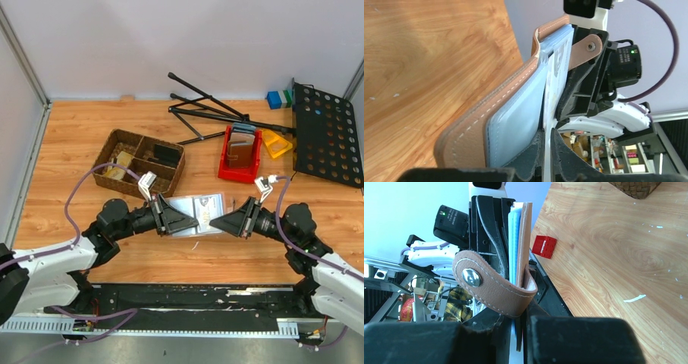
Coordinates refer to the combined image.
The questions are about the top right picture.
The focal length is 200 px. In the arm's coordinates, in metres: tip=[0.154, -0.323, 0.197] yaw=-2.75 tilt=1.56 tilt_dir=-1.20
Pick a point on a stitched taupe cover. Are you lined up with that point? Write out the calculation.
Stitched taupe cover: pixel (491, 108)
Where the gripper would land if lowered straight down: (369, 160)
Gap right in the picture ~ -0.075 m, after correcting for the viewing angle (in raw pixels, the point is right of the landing spot)
Gap up in the picture ~ -0.033 m, after correcting for the viewing angle (in raw pixels, the point is above the landing spot)
Picture right, in the arm's axes = (cos(yaw), sin(yaw)) = (cos(-2.75), sin(-2.75)) = (-0.924, -0.382)
Picture up, in the arm's axes = (-sin(yaw), cos(yaw)) = (0.382, -0.924)
Move = gap right * picture right + gap up * picture up = -0.075 * (-0.924, -0.382) + (-0.033) * (0.382, -0.924) = (0.057, 0.059) m
Goal = tip + move = (0.154, -0.323) + (0.057, 0.059) = (0.211, -0.264) m
Distance to move = sqrt(0.057**2 + 0.059**2) = 0.082 m
Lined up (within 0.02 m)? 0.082 >= 0.02, so no
